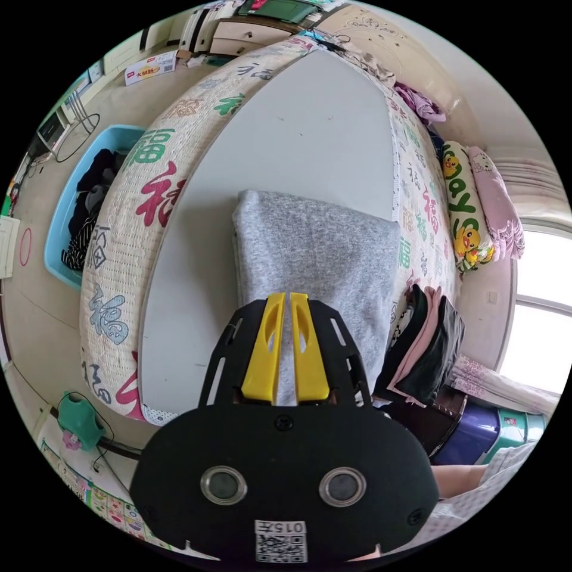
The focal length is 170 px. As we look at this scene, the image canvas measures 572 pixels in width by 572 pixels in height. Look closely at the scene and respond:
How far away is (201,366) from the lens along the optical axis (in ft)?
0.735

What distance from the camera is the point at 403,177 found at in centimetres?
44.4

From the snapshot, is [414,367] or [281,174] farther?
[414,367]

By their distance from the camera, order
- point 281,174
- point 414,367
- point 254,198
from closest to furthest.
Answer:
point 254,198
point 281,174
point 414,367

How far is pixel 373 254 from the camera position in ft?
0.795

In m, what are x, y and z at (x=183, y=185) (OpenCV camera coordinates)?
(-0.165, -0.168, 0.203)

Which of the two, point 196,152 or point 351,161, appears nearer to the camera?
point 196,152

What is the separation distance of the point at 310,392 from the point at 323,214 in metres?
0.214

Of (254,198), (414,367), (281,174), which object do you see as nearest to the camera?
(254,198)

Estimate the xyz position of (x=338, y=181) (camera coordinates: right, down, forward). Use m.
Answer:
(0.107, -0.233, 0.300)

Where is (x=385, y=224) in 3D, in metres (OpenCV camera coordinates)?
(0.172, -0.118, 0.251)

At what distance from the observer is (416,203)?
488 mm

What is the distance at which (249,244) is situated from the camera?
183 millimetres

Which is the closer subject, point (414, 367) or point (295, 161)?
point (295, 161)

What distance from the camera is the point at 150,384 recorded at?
7.34 inches

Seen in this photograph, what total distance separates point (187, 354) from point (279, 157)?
36.3 centimetres

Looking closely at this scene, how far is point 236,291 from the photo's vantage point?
0.238 meters

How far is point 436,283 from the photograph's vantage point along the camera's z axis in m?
0.630

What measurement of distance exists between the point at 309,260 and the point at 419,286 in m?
0.565

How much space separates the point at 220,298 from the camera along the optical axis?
0.752 feet

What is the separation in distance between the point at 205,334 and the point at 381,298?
0.296 m

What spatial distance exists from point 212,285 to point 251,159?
0.709ft

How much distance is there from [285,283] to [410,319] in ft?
1.621
